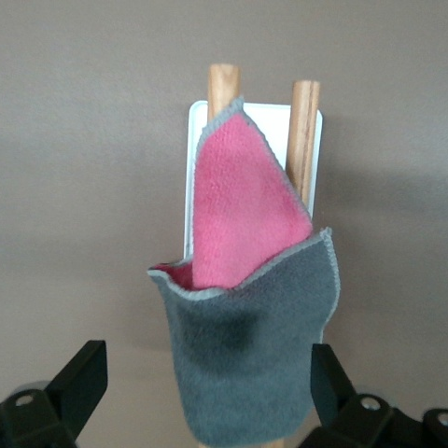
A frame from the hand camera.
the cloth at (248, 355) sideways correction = 1.9 centimetres right
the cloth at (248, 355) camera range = 19.7 centimetres
